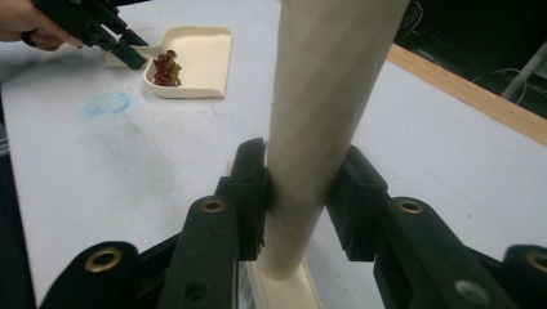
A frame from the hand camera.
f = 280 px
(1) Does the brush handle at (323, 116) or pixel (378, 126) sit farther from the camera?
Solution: pixel (378, 126)
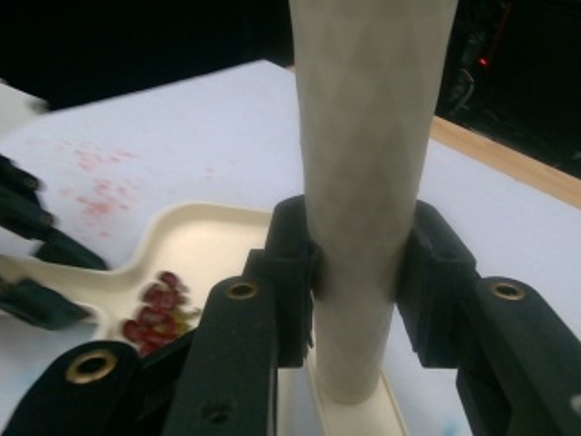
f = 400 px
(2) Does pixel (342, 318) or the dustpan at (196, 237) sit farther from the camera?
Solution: the dustpan at (196, 237)
